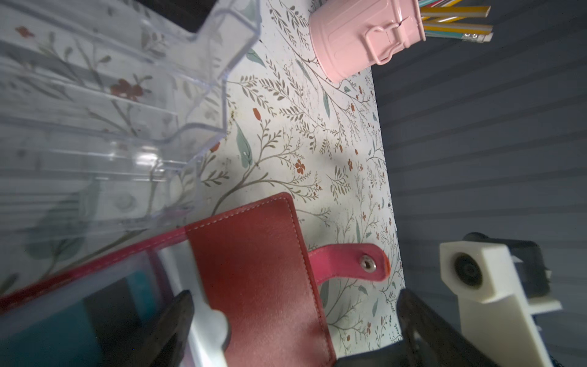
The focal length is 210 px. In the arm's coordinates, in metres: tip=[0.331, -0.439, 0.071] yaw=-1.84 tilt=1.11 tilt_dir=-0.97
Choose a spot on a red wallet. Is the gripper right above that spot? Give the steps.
Red wallet: pixel (261, 276)
Where the gripper would land: (252, 295)
Error right in the picture: about 0.004 m
Error up in the picture: about 0.008 m
Picture right, in the arm's axes = (cos(yaw), sin(yaw)) = (cos(-1.84), sin(-1.84)) = (-0.266, -0.964)
Picture up, in the arm's axes = (-sin(yaw), cos(yaw)) = (0.964, -0.266)
Move = error right * picture right + error up * picture up = 0.004 * (-0.266, -0.964) + 0.008 * (0.964, -0.266) = (0.007, -0.006) m
Target = tip + move = (0.331, -0.439) + (0.007, -0.006) = (0.338, -0.445) m
Distance to move = sqrt(0.007^2 + (-0.006)^2) = 0.009 m
Lined up (within 0.02 m)? 0.009 < 0.02, so yes
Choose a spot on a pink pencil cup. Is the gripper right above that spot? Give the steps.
Pink pencil cup: pixel (359, 31)
Where the gripper would land: (252, 295)
Error right in the picture: about 0.103 m
Error up in the picture: about 0.242 m
Picture right, in the arm's axes = (cos(yaw), sin(yaw)) = (cos(-1.84), sin(-1.84)) = (-0.266, -0.964)
Picture up, in the arm's axes = (-sin(yaw), cos(yaw)) = (0.964, -0.266)
Move = error right * picture right + error up * picture up = 0.103 * (-0.266, -0.964) + 0.242 * (0.964, -0.266) = (0.206, -0.164) m
Target = tip + move = (0.331, -0.439) + (0.206, -0.164) = (0.537, -0.603) m
Distance to move = sqrt(0.206^2 + (-0.164)^2) = 0.263 m
Lined up (within 0.02 m)? 0.263 >= 0.02, so no
